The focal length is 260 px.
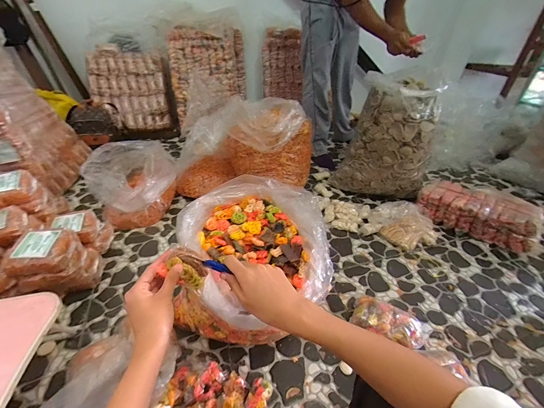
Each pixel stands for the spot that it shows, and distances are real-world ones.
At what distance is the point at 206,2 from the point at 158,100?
2.402 ft

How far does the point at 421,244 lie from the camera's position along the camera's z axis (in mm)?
1071

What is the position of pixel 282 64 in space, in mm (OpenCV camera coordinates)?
(65, -899, 1703)

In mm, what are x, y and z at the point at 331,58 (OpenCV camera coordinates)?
(296, -728, 1321)

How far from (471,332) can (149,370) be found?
89.3 cm

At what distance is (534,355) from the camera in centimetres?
71.8

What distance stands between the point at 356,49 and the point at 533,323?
4.435 feet

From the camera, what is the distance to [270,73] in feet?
5.752

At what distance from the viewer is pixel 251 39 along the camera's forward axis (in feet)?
5.528

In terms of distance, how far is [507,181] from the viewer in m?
1.309

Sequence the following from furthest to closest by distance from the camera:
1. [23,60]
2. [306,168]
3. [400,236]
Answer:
[23,60]
[306,168]
[400,236]

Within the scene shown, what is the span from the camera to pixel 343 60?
1.386 metres

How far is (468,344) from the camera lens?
0.750 m

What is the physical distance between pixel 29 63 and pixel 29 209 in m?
1.111

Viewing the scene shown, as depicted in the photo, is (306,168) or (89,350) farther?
(306,168)

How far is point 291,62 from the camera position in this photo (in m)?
1.678

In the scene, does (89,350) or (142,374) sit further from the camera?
(89,350)

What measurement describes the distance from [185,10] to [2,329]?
1509 millimetres

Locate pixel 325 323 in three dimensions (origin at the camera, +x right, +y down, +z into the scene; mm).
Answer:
(65, 145, 321)

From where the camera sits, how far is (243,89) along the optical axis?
69.89 inches

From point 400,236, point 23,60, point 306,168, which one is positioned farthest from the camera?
point 23,60

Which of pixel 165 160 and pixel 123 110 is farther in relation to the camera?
pixel 123 110

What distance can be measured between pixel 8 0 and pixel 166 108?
0.828 metres
